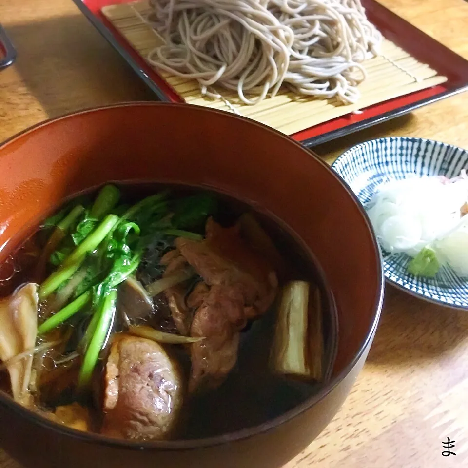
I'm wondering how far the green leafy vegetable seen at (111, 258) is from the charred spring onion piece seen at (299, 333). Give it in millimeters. 66 millimetres
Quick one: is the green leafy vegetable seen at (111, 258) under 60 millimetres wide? yep
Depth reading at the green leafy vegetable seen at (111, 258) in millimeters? 256 millimetres
